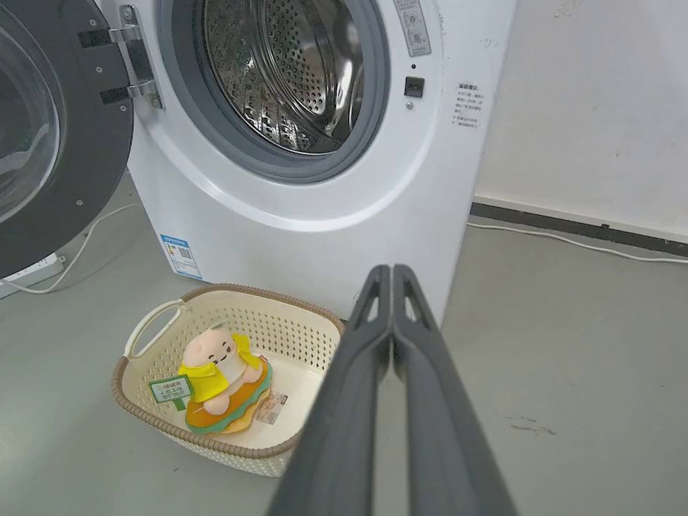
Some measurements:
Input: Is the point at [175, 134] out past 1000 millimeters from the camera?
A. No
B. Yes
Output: A.
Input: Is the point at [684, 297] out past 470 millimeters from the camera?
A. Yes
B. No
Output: A.
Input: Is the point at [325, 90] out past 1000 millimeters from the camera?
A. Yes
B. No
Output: B.
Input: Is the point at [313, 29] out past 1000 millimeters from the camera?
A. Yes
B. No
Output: B.
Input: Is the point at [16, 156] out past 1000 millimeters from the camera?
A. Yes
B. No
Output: B.
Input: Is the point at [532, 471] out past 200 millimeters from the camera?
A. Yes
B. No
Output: A.
